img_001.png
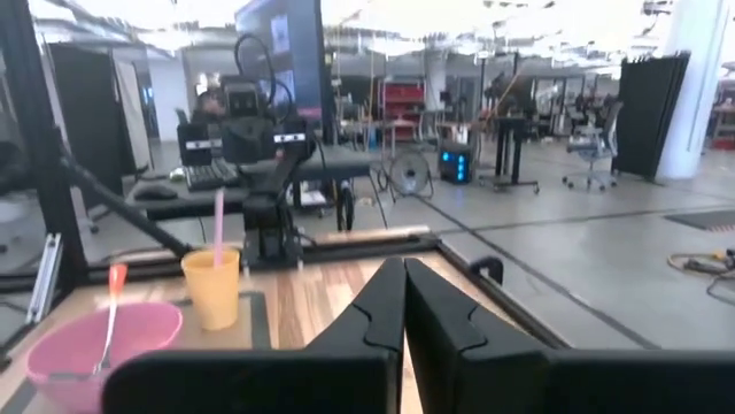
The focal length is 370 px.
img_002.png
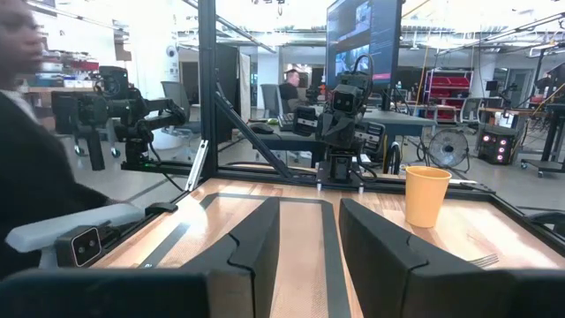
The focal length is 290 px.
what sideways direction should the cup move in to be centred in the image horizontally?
left
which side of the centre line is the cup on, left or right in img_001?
left
